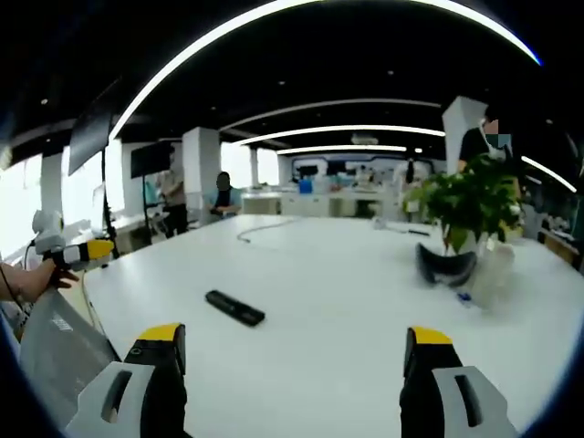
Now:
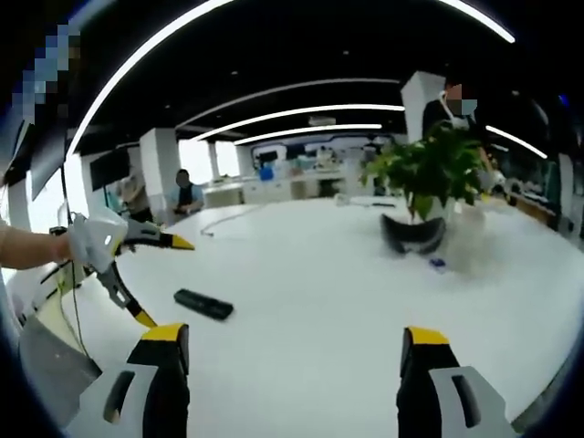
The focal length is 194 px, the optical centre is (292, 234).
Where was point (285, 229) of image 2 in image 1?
[321, 246]
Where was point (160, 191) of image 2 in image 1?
[198, 189]
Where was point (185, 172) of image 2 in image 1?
[226, 174]
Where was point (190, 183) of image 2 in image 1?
[230, 187]
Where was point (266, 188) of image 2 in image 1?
[304, 201]
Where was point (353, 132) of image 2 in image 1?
[394, 154]
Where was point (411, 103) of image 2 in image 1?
[452, 129]
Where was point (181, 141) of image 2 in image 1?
[223, 144]
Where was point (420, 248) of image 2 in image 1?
[450, 281]
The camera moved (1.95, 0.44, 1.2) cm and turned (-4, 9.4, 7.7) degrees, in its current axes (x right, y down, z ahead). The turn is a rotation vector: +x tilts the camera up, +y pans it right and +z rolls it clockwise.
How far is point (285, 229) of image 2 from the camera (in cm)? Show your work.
Match in image 1: (321, 246)
Lens distortion: small
With the camera's turn undone = (321, 246) rotated by (4, -9.4, -7.7) degrees = (289, 231)
Parallax in x = 289 - 285 = 4 px, too small to triangulate
Estimated depth ≈ 68.6 cm
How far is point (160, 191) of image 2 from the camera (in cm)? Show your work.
Match in image 1: (198, 189)
Lens distortion: too large to triangulate
Estimated depth ≈ 318.7 cm
